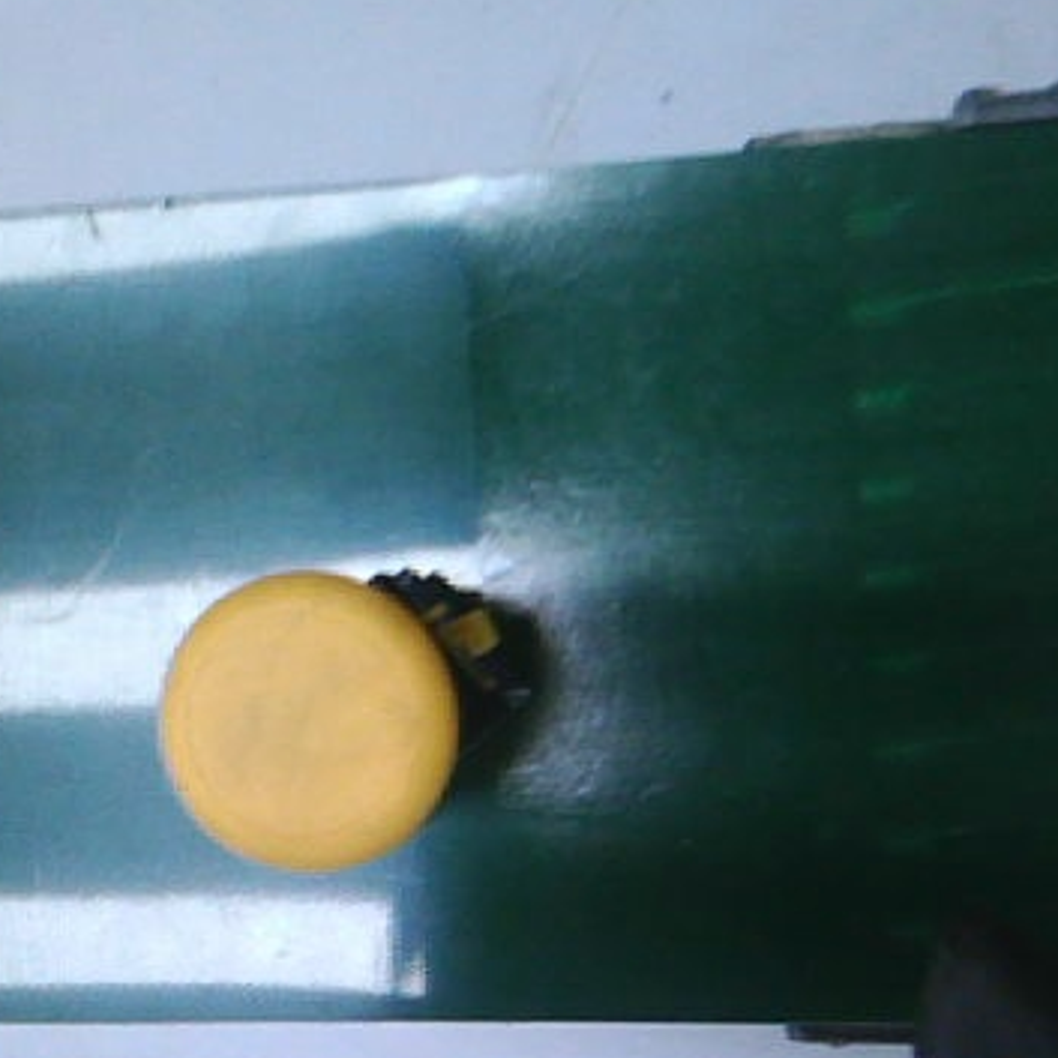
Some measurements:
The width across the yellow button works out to 1.5 in.
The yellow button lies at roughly 7.1 in from the camera.
